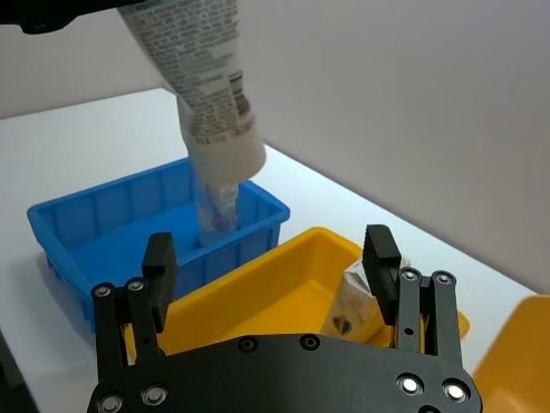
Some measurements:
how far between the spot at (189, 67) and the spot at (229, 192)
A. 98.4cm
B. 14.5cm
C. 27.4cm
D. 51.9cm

C

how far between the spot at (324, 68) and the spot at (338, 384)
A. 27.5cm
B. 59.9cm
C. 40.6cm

B

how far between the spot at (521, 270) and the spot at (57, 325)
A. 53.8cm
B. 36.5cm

A

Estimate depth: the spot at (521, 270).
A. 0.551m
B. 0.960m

A

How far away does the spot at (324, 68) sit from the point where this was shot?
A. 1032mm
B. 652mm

B

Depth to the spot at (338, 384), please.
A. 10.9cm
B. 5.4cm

A

